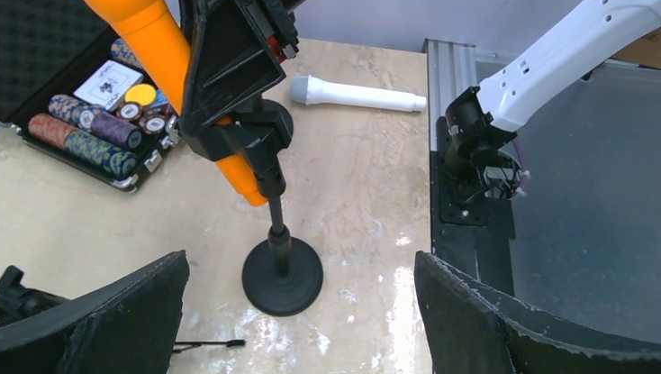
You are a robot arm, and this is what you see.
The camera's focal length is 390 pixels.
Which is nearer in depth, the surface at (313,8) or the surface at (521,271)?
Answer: surface at (521,271)
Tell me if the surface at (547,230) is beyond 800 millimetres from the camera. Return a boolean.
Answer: False
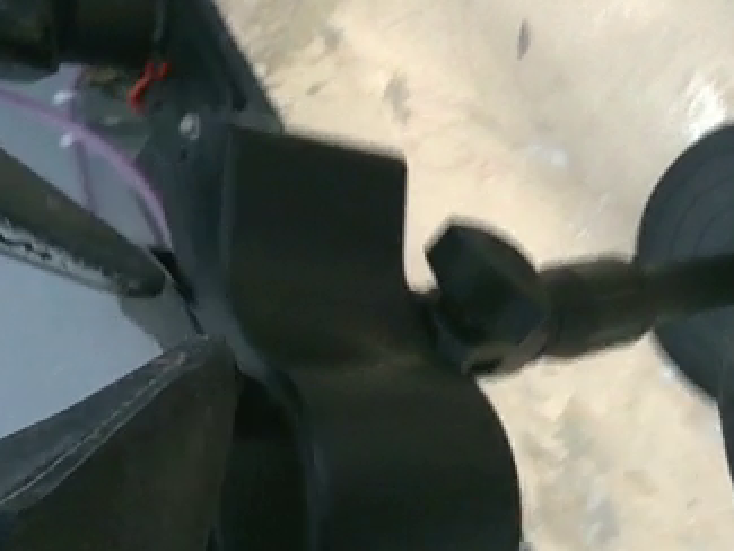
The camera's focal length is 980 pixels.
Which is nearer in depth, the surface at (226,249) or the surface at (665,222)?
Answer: surface at (226,249)
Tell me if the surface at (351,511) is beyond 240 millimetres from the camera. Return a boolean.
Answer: False
